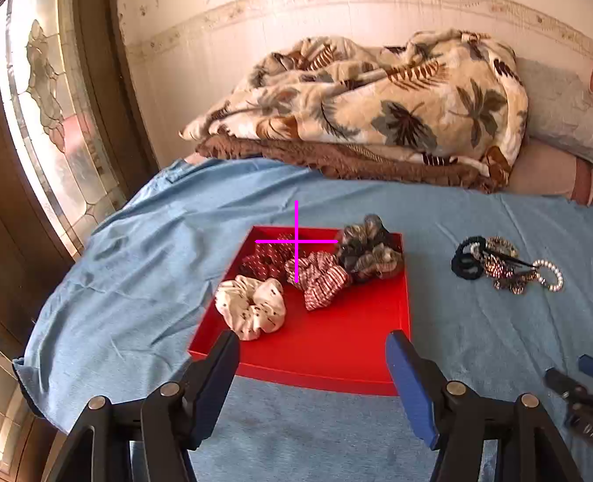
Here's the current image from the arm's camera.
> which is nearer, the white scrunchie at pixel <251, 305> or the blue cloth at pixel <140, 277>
the white scrunchie
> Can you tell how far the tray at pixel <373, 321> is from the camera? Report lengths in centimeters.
30.6 centimeters
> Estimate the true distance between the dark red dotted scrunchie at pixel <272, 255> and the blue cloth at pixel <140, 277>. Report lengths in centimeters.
25.5 centimeters
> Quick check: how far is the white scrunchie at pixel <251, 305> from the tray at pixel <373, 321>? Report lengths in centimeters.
15.0 centimeters
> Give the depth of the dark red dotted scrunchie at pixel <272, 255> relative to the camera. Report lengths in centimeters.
36.8 centimeters
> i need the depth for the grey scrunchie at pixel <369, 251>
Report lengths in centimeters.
34.3 centimeters
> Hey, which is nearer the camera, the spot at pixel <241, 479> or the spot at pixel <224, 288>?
the spot at pixel <241, 479>
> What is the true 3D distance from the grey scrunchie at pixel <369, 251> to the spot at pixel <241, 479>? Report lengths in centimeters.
30.7 centimeters
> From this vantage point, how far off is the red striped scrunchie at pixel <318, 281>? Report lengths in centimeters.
33.0 centimeters
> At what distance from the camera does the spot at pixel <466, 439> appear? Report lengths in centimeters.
4.3 centimeters
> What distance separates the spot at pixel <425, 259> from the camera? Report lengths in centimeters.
37.9 centimeters
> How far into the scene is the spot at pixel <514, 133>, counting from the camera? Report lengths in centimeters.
41.5 centimeters
